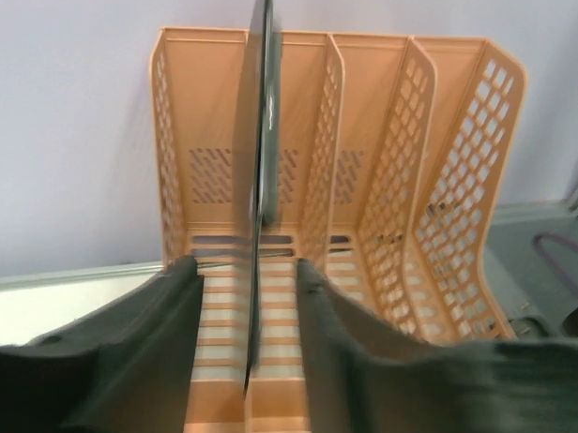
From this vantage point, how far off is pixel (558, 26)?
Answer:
50.3 cm
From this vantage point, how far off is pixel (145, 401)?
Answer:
7.6 cm
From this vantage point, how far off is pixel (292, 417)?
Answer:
36.0 cm
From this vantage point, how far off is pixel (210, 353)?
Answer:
42.8 cm
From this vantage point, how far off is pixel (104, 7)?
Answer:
35.9 cm
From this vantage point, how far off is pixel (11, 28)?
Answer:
35.0 cm
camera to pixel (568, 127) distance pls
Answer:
62.0 cm
